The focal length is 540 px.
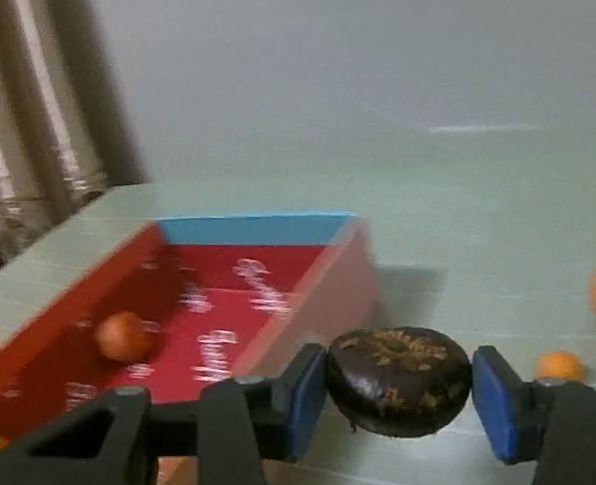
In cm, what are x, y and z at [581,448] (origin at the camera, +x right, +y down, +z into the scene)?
(3.8, 2.9, 6.5)

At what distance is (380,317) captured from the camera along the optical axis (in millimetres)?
307

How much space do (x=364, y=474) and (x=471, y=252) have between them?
176 mm

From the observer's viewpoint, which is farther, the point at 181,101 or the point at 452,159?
the point at 181,101

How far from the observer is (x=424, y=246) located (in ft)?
1.181

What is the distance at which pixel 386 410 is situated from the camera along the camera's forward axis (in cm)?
11.8

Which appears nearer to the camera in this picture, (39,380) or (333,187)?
(39,380)

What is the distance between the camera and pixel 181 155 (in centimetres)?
71.6

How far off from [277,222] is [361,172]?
0.692ft

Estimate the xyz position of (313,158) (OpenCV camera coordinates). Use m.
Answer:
(0.016, -0.092, 0.601)

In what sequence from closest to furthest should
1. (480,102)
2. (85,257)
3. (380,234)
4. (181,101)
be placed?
1. (380,234)
2. (480,102)
3. (85,257)
4. (181,101)

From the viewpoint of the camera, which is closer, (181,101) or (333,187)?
(333,187)

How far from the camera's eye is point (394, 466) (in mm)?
211

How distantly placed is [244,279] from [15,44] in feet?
1.891

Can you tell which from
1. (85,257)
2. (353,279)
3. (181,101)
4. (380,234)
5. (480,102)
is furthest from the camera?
(181,101)

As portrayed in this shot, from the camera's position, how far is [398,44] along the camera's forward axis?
0.483 meters

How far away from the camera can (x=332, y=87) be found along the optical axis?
54.6cm

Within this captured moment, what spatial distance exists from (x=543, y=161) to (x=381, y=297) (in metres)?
0.211

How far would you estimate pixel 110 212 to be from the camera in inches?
25.02

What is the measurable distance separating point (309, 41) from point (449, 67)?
15.0 centimetres

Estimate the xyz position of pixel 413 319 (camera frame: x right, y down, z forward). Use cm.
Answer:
(6.3, 4.3, 29.5)

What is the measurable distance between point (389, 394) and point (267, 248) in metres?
0.231

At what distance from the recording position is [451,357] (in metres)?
0.123
